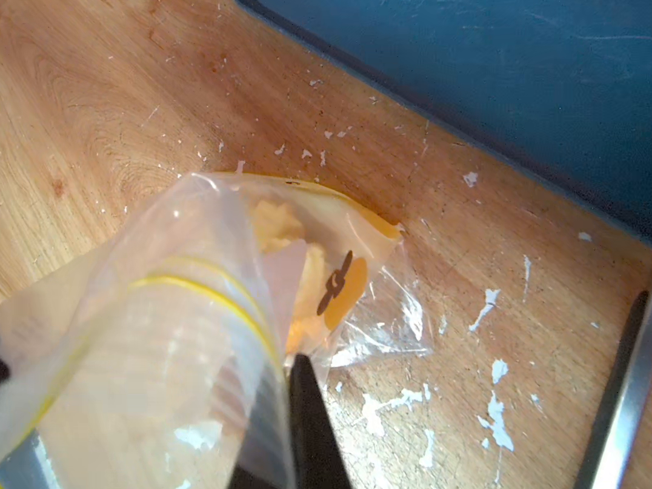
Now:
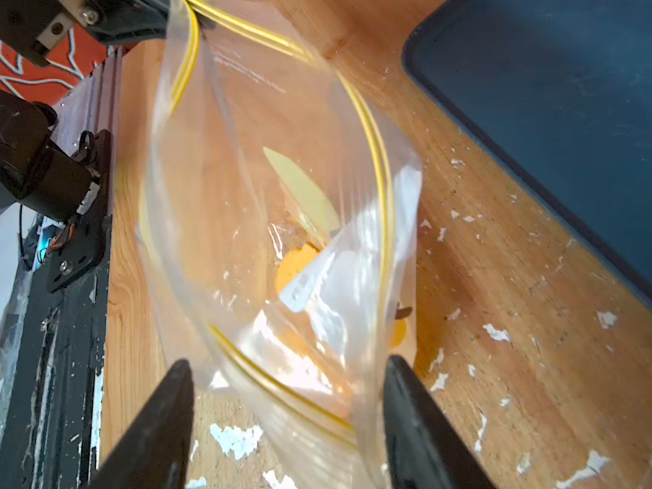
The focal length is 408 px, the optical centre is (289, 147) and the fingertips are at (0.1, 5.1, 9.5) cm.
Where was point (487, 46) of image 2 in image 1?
out of view
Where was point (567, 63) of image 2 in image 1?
out of view
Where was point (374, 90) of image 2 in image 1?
[213, 32]
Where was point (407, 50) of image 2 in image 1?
out of view
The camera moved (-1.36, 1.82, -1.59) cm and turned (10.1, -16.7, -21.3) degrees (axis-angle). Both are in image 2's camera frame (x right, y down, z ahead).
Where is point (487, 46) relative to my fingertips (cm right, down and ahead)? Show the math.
Same point in image 1: out of view, so can't triangulate
Estimated depth: about 28.0 cm
Right of the camera: about 13.6 cm
Down from the camera: about -6.5 cm
Offset = (right, down, depth) - fingertips = (13.6, -6.5, 28.0) - (0.1, 5.1, 9.5) = (13.5, -11.6, 18.5) cm
Would closing now pinch that exact spot? no
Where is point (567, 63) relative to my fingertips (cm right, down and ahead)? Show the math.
Same point in image 1: out of view, so can't triangulate
Estimated depth: about 24.2 cm
Right of the camera: about 16.6 cm
Down from the camera: about -4.7 cm
Offset = (right, down, depth) - fingertips = (16.6, -4.7, 24.2) - (0.1, 5.1, 9.5) = (16.5, -9.8, 14.7) cm
Would closing now pinch that exact spot? no
